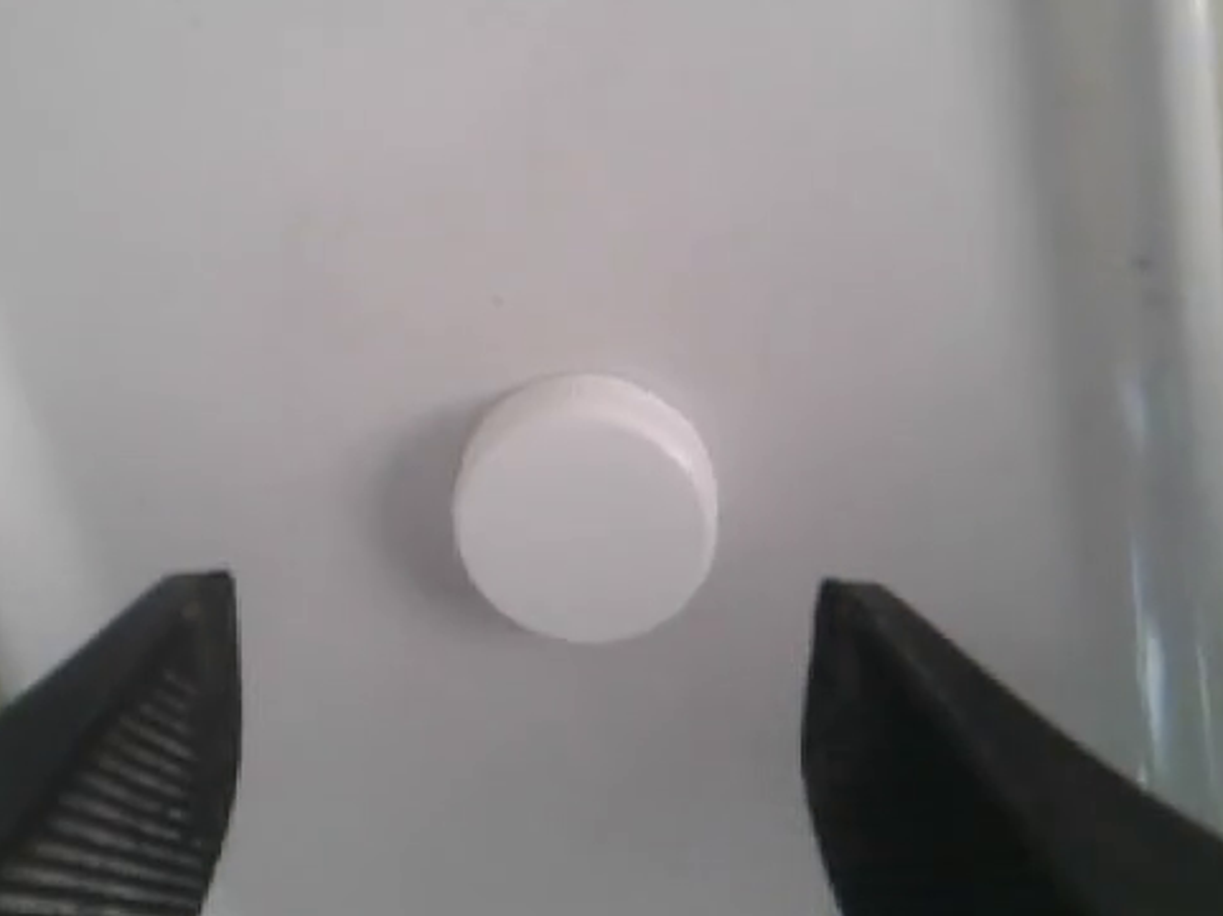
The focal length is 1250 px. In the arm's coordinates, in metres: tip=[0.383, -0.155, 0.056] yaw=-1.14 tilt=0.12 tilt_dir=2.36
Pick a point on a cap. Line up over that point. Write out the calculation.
Cap: at (588, 507)
Going straight down, the gripper lands at: (585, 384)
Offset right in the picture ≈ 0.001 m
Offset up in the picture ≈ -0.018 m
Picture right, in the arm's axes = (cos(yaw), sin(yaw)) = (cos(-1.14), sin(-1.14)) = (0.418, -0.909)
Picture up, in the arm's axes = (-sin(yaw), cos(yaw)) = (0.909, 0.418)
Move = offset right * picture right + offset up * picture up = 0.001 * (0.418, -0.909) + (-0.018) * (0.909, 0.418) = (-0.016, -0.008) m
Goal = tip + move = (0.383, -0.155) + (-0.016, -0.008) = (0.367, -0.163) m
Length of the move = sqrt((-0.016)^2 + (-0.008)^2) = 0.018 m
Already lined up (within 0.02 m)? 0.018 < 0.02, so yes
